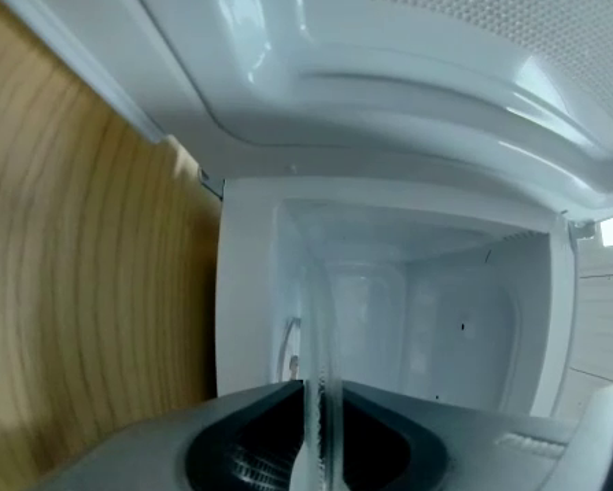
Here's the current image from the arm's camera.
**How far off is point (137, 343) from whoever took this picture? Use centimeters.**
Approximately 7.6 centimeters.

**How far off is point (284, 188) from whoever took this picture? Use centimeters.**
Approximately 11.6 centimeters.

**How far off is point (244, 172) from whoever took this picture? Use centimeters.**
Approximately 10.8 centimeters.

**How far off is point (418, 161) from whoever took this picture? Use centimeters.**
Approximately 9.5 centimeters.

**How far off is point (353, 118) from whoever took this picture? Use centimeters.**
Approximately 7.7 centimeters.

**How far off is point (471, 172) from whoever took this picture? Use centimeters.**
Approximately 9.5 centimeters.

